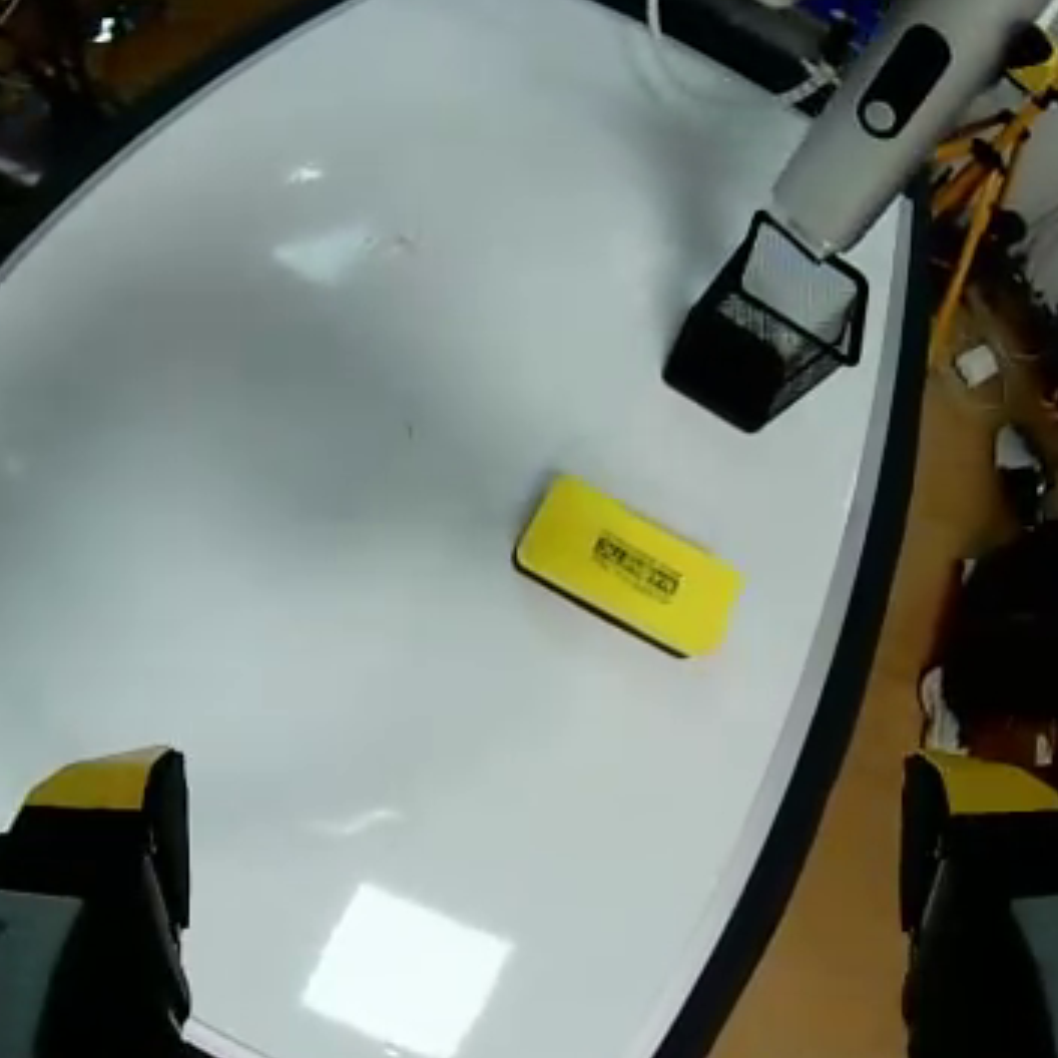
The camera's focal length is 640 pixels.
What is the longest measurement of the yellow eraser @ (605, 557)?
10.8 cm.
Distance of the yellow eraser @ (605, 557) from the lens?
30.1 cm.
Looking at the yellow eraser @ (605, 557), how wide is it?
5.3 cm.
